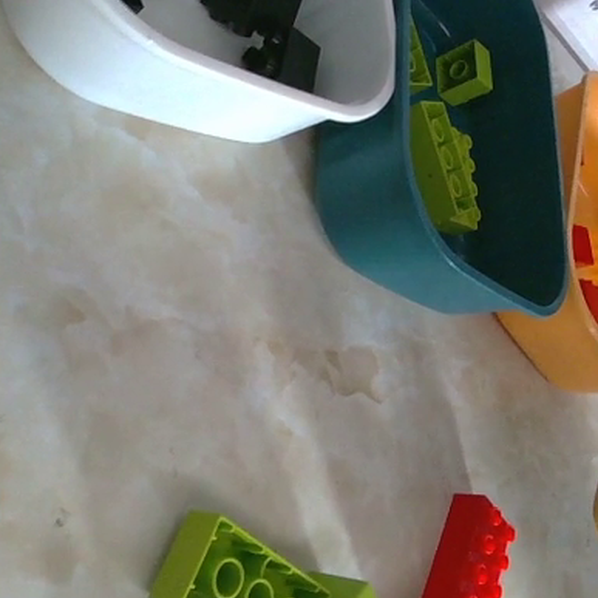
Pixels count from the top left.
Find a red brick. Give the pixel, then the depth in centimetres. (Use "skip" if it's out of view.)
[465, 563], 30.4 centimeters
